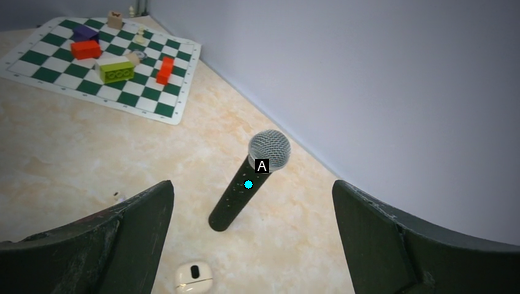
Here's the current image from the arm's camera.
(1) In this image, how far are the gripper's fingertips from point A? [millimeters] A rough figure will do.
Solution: I estimate 201 mm.
